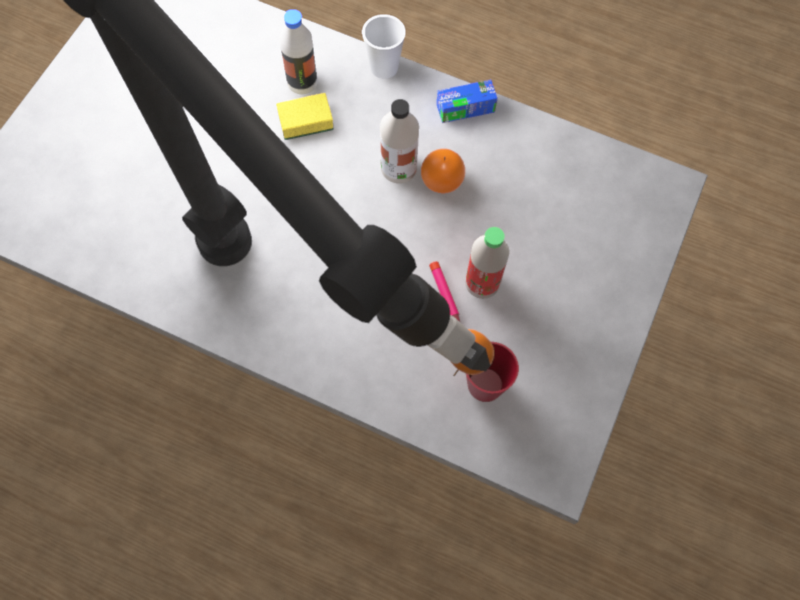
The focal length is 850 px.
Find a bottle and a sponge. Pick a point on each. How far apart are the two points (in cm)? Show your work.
Bottle: at (298, 54), depth ≈ 150.0 cm
Sponge: at (305, 116), depth ≈ 154.6 cm
Difference in the image plane ≈ 9.9 cm
Depth difference = 154.6 - 150.0 = 4.6 cm
Total distance = sqrt(difference in the image plane^2 + depth difference^2) = sqrt(9.9^2 + 4.6^2) = 10.9 cm
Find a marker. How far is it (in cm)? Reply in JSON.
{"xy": [444, 288], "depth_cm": 144.1}
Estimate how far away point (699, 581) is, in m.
2.053
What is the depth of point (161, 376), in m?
2.229
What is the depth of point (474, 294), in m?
1.448
